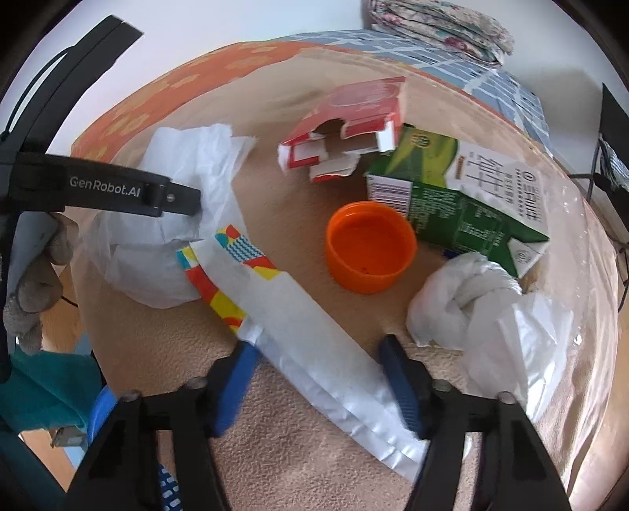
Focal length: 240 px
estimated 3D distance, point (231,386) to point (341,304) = 77 mm
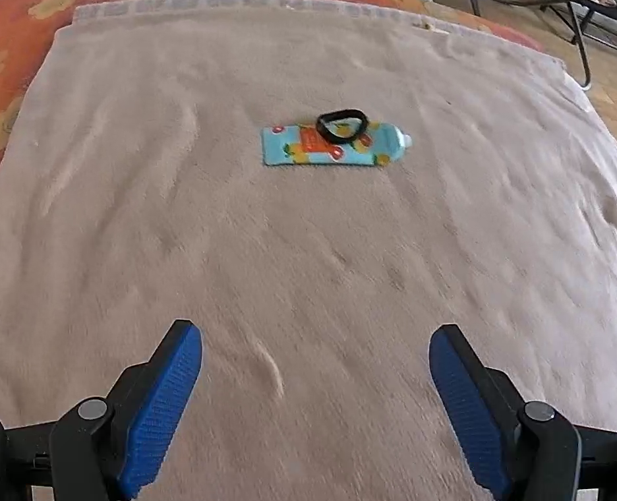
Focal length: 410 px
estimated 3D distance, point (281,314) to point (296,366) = 31 mm
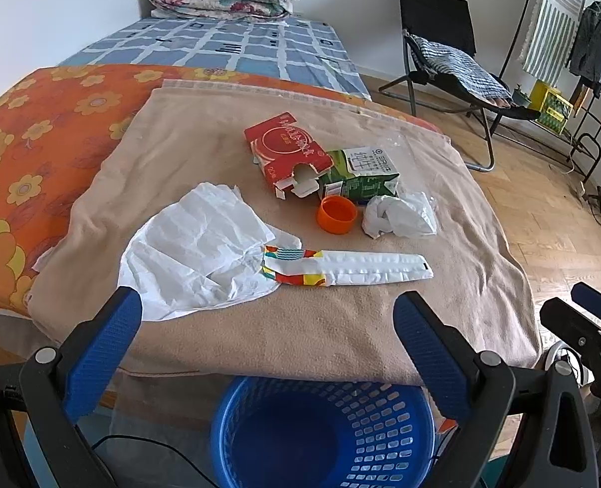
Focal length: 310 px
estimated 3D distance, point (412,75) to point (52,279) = 1467 mm
